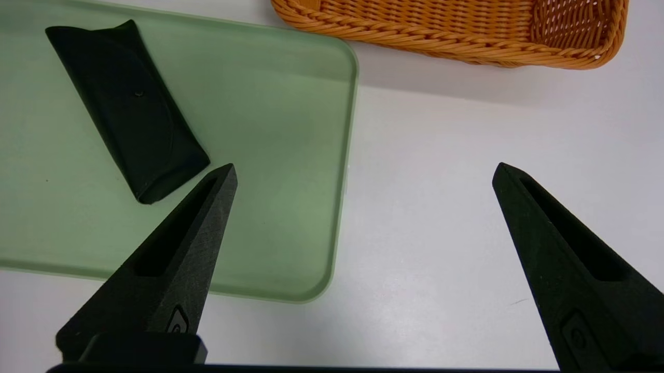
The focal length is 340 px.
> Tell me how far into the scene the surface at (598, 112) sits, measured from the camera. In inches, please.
around 14.5 in
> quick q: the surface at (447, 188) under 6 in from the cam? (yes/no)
no
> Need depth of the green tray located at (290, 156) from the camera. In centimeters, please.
around 34.7 cm
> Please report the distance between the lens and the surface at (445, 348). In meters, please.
around 0.344 m
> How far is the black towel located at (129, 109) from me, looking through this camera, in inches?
around 12.0 in
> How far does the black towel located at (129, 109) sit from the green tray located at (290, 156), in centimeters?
around 15.3 cm
